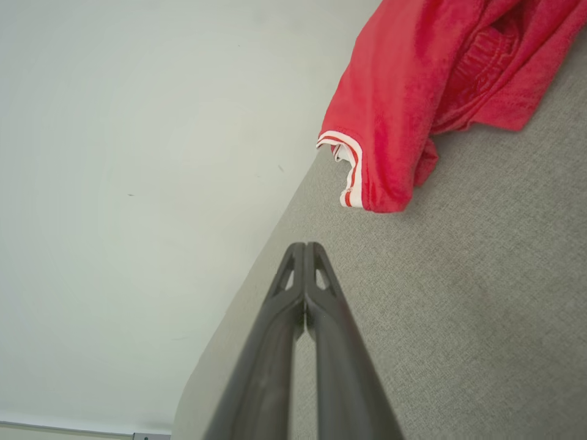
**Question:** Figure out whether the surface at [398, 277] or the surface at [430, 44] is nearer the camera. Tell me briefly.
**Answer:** The surface at [430, 44], I think.

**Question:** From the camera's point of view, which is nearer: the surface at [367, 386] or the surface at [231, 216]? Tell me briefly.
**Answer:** The surface at [367, 386] is closest.

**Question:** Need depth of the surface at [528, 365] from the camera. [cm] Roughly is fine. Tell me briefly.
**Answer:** I'd estimate 12 cm.

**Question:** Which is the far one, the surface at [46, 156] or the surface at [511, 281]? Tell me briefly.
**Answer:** The surface at [46, 156] is the farther one.

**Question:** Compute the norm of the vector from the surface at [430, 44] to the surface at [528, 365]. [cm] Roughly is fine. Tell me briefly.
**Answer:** ~17 cm

